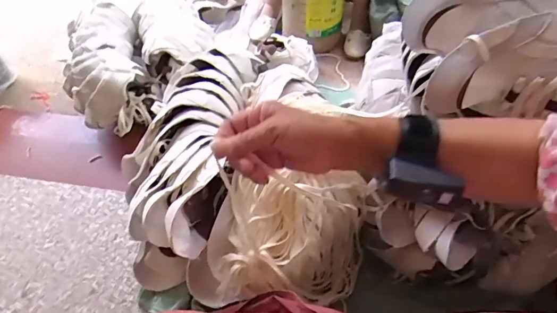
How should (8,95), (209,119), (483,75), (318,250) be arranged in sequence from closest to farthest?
(483,75) → (318,250) → (209,119) → (8,95)

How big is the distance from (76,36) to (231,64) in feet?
1.62

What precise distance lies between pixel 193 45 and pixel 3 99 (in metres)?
0.69

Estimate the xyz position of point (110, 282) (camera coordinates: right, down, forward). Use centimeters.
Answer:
(-35.3, 26.5, 85.7)

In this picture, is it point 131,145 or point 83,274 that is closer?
point 83,274

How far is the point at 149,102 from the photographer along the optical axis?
3.444 feet

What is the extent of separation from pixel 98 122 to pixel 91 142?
0.10m

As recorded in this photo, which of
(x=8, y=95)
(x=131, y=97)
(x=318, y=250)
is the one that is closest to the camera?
(x=318, y=250)

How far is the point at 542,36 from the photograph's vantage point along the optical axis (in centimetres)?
45.0

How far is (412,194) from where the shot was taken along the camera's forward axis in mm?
358

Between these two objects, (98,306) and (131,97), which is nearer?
(98,306)

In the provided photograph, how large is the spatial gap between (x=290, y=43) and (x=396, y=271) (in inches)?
27.25

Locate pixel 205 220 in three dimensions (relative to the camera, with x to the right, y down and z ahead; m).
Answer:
(-0.127, 0.112, 0.710)

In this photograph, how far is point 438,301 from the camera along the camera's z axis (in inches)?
31.04

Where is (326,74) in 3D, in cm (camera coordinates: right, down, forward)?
(16.2, -27.9, 137.9)

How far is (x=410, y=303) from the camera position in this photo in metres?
0.79

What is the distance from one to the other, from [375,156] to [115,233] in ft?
2.39

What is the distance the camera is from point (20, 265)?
2.899 feet

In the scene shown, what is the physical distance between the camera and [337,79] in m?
1.36

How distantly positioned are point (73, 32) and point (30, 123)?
0.29m

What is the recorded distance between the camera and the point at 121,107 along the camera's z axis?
99.6 centimetres

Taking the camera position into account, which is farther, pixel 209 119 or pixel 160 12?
pixel 160 12

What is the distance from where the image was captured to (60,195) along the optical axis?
1.00 meters
